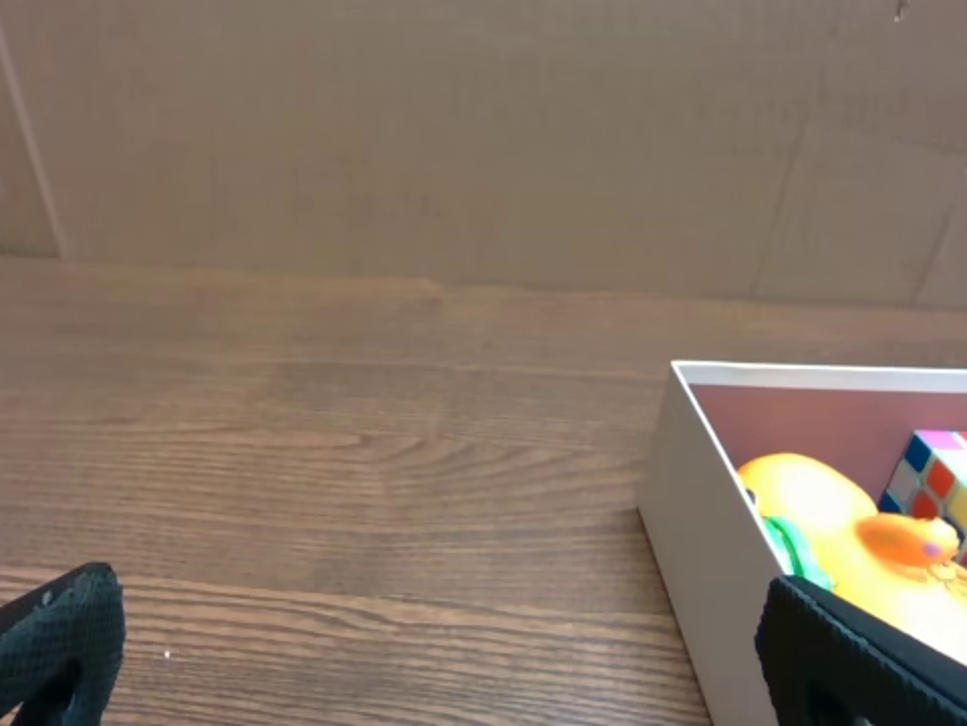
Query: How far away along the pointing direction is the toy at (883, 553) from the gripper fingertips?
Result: 11.4 centimetres
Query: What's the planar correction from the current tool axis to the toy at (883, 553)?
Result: right: 16.3 centimetres, down: 9.6 centimetres
